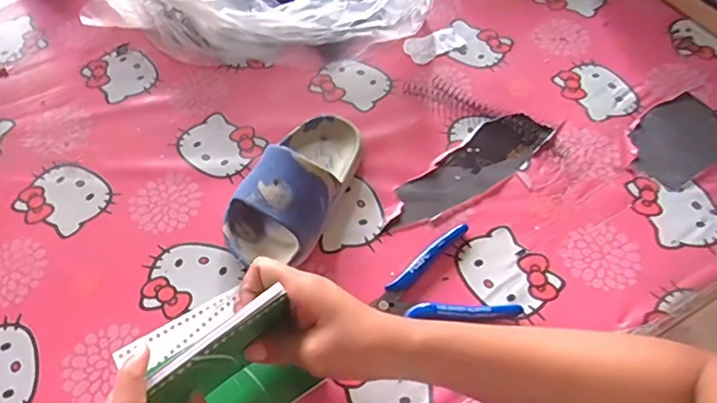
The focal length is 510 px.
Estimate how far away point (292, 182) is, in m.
0.432
